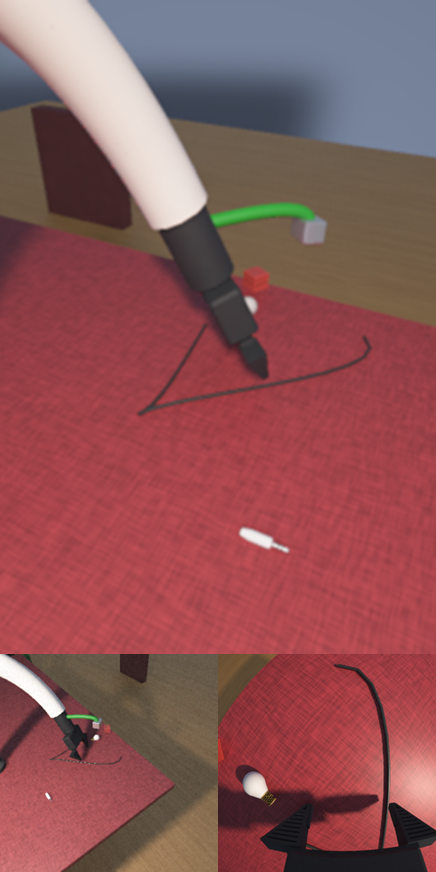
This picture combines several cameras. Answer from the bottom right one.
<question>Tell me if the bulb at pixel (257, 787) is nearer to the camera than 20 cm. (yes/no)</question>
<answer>yes</answer>
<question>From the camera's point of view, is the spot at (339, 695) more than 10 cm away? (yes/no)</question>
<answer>yes</answer>
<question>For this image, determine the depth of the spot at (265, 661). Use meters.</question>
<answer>0.935 m</answer>
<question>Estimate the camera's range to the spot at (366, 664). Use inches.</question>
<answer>4.8 in</answer>
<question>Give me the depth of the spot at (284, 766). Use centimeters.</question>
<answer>13.4 cm</answer>
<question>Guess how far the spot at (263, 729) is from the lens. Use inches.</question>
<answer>5.1 in</answer>
